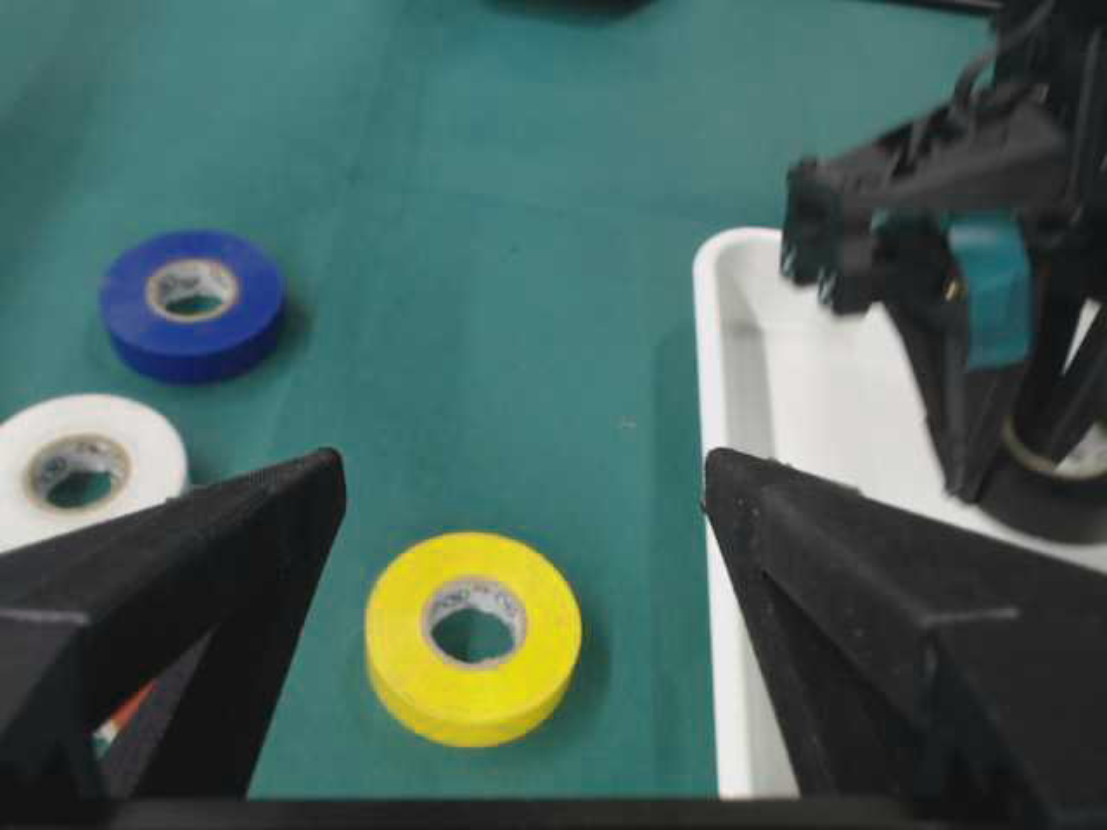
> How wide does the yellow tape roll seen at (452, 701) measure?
2.8 inches
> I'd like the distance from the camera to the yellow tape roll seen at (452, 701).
14.2 inches
